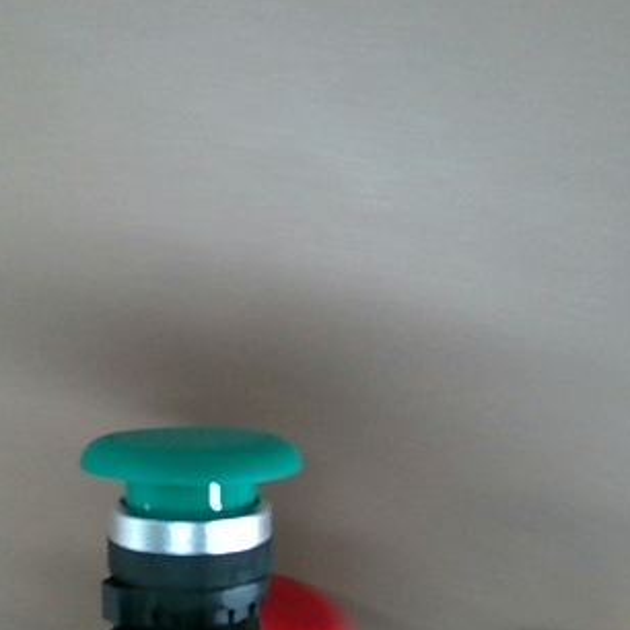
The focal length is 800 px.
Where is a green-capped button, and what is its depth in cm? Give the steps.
Position in the image: (184, 472)
Opposite edges: (93, 473), (291, 473)
Apparent size = 291 − 93 = 198 px
Physical size ≈ 3.4 cm
Depth = focal length × physical size ÷ apparent size = 800 × 3.4 ÷ 198 = 13.7 cm
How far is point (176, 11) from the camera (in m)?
0.222
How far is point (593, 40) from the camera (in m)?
0.217
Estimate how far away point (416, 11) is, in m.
0.218
